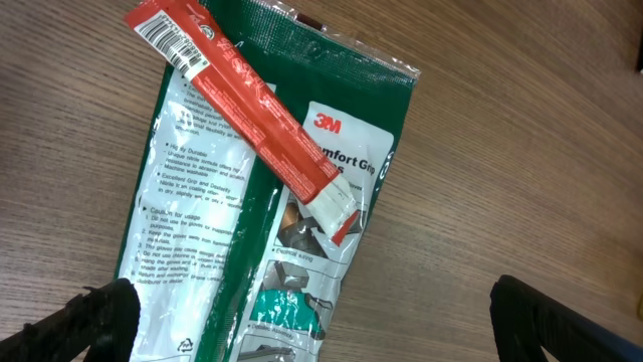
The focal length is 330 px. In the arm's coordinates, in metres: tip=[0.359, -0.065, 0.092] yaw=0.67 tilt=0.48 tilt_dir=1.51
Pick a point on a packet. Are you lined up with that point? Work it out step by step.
Packet: pixel (231, 259)
Going straight down, the gripper lands at: (264, 225)
Gap right in the picture: about -0.018 m
Gap up in the picture: about -0.019 m
Picture right, in the arm's axes = (cos(yaw), sin(yaw)) = (cos(0.67), sin(0.67)) = (0.784, 0.621)
Picture up, in the arm's axes = (-sin(yaw), cos(yaw)) = (-0.621, 0.784)
Move = gap right * picture right + gap up * picture up = -0.018 * (0.784, 0.621) + (-0.019) * (-0.621, 0.784) = (-0.002, -0.026) m
New position = tip + move = (0.359, -0.065) + (-0.002, -0.026) = (0.357, -0.091) m
Length of the move = sqrt((-0.002)^2 + (-0.026)^2) = 0.026 m
Lined up (within 0.02 m)? 0.026 >= 0.02, so no
